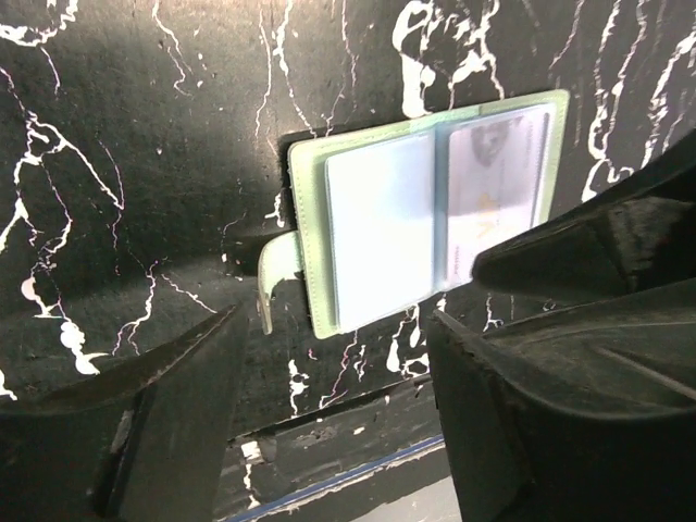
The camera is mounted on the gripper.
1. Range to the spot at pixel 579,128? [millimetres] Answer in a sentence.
The picture puts the spot at pixel 579,128 at a depth of 248 millimetres.
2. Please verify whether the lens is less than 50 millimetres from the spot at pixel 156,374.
no
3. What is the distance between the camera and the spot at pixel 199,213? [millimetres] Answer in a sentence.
The camera's distance to the spot at pixel 199,213 comes out to 177 millimetres.
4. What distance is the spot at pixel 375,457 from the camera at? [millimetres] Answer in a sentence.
The spot at pixel 375,457 has a depth from the camera of 310 millimetres.
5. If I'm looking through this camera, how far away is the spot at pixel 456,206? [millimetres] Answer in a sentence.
In this image, the depth of the spot at pixel 456,206 is roughly 220 millimetres.
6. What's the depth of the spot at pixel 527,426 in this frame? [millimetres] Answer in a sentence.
The spot at pixel 527,426 lies at roughly 70 millimetres from the camera.
